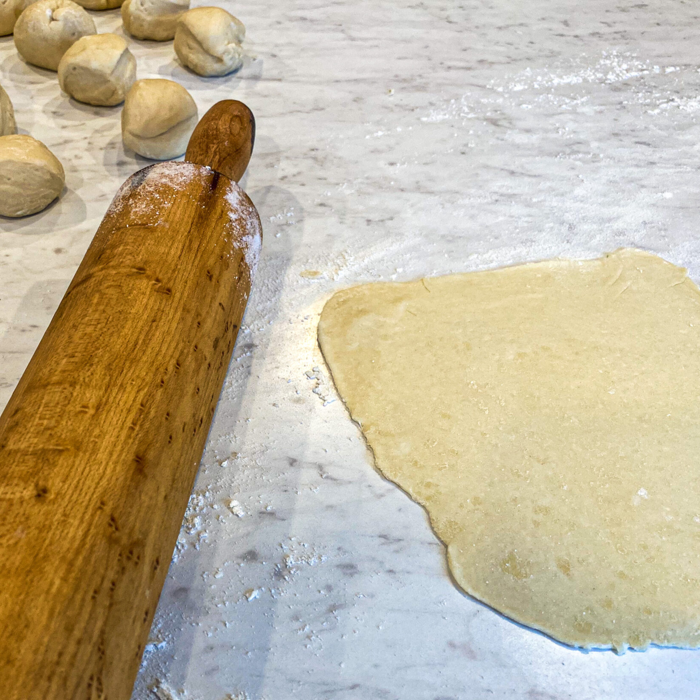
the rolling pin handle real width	0.027m
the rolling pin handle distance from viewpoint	0.468m
